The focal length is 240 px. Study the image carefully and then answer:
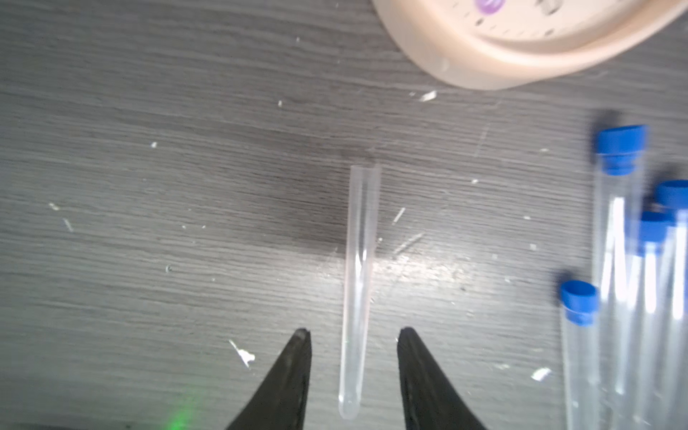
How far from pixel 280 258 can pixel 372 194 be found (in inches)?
2.46

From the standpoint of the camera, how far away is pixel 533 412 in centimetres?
16.2

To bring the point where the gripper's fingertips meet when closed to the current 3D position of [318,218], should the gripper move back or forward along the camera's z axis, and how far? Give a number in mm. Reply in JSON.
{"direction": "forward", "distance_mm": 36}

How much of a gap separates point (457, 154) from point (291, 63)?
92 mm

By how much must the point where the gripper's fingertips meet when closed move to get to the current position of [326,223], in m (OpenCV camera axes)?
(-0.012, -0.043, 0.037)

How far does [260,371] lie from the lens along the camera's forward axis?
0.155 m

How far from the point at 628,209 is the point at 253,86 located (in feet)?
0.675

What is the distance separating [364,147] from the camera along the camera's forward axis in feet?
0.403

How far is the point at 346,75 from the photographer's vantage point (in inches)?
4.54

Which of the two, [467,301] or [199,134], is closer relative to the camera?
[199,134]

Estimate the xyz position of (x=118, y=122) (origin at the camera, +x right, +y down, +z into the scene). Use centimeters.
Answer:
(-11.6, -4.1, 12.1)

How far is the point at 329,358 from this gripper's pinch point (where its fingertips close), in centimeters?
7.0

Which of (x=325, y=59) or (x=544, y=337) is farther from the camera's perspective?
(x=544, y=337)

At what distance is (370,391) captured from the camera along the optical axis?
0.520 feet

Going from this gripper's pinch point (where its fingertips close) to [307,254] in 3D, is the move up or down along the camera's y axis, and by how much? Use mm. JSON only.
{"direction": "up", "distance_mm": 26}

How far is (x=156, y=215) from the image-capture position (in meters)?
0.132

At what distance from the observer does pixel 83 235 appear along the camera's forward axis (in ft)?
0.441

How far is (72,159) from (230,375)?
5.74 inches

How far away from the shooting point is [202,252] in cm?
13.7

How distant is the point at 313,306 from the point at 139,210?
0.355ft

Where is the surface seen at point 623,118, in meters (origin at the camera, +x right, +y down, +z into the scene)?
(0.137, -0.042, 0.119)

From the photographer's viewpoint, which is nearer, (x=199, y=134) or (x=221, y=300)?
(x=199, y=134)

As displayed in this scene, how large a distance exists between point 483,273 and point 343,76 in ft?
0.415

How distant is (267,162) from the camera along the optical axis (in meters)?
0.125

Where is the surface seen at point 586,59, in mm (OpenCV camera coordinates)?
(79, -46, 79)
